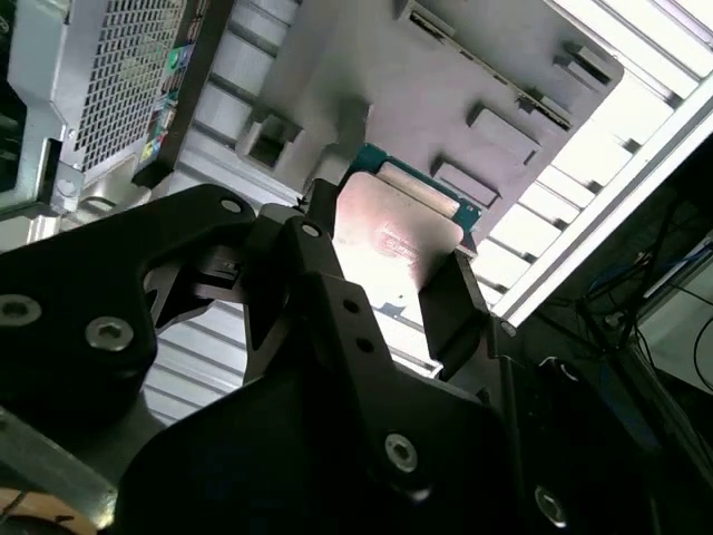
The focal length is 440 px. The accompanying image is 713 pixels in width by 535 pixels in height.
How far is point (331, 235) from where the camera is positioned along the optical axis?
0.407 feet

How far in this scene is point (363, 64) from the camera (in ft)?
1.027

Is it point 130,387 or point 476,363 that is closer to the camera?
point 130,387

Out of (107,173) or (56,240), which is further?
(107,173)

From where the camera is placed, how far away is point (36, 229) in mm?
213

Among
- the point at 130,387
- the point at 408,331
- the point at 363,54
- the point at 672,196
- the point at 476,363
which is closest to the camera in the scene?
the point at 130,387

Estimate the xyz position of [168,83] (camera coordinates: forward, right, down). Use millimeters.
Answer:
(290, -123, -120)

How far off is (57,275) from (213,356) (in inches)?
17.01

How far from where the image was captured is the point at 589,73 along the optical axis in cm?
29.4

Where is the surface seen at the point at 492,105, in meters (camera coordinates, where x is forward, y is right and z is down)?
(0.324, 0.102, -0.117)

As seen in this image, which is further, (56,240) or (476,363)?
(476,363)

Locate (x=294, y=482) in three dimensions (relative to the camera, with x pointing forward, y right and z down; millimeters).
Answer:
(62, -9, 31)

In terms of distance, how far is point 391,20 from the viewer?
0.978ft

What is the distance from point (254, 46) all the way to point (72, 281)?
0.294 metres

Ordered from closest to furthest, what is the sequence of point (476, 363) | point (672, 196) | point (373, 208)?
point (476, 363)
point (373, 208)
point (672, 196)

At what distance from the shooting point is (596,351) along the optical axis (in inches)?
44.48

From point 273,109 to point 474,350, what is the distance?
271 mm

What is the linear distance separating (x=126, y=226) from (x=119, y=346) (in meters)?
0.031

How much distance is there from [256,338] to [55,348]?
51mm

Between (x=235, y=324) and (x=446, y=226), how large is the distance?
351 mm

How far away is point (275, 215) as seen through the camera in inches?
4.86

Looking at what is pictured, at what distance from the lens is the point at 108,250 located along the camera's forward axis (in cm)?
8.0

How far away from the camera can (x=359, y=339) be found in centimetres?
8.2
